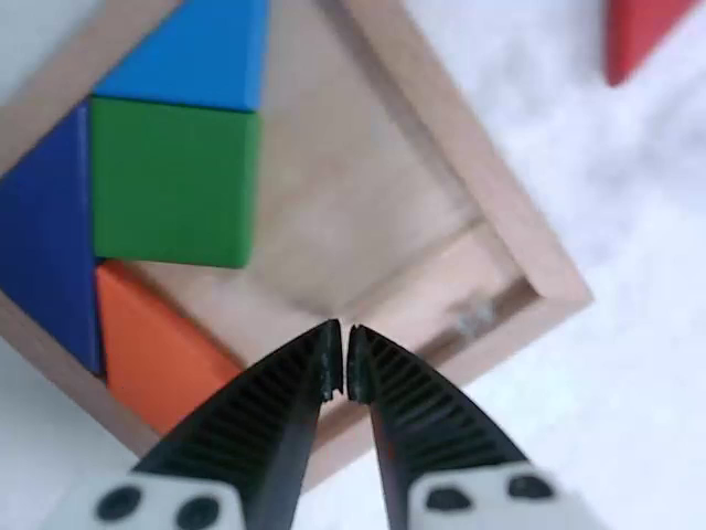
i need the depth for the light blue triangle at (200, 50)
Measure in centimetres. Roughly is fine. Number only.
10
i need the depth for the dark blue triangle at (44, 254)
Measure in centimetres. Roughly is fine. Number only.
12
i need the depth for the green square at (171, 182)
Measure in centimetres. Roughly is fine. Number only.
11
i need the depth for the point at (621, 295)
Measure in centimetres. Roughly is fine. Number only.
13
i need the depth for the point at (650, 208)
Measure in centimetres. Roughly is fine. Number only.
12
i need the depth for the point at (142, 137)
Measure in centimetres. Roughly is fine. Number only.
11
